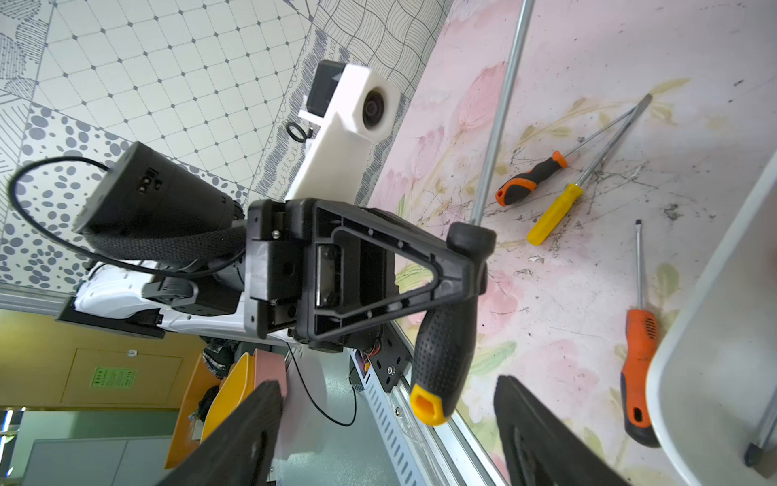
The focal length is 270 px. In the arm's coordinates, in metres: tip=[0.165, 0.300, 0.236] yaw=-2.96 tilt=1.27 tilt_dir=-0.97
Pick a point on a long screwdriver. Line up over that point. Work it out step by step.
Long screwdriver: at (446, 337)
Where the gripper would land: (622, 419)
Offset right in the picture ≈ 0.006 m (measured parallel to the ground, though from here the point appears left of the landing spot)
Offset up in the picture ≈ 0.021 m
Picture right, in the arm's axes = (cos(yaw), sin(yaw)) = (cos(-2.96), sin(-2.96)) = (-0.984, -0.181)
Picture up, in the arm's axes = (-sin(yaw), cos(yaw)) = (0.181, -0.984)
Move = offset right * picture right + offset up * picture up = 0.006 * (-0.984, -0.181) + 0.021 * (0.181, -0.984) = (-0.002, -0.022) m
Goal = tip + move = (0.165, 0.300) + (-0.002, -0.022) = (0.163, 0.278) m
Distance to move = sqrt((-0.002)^2 + (-0.022)^2) = 0.022 m
Already lined up (within 0.02 m)? 0.022 >= 0.02, so no
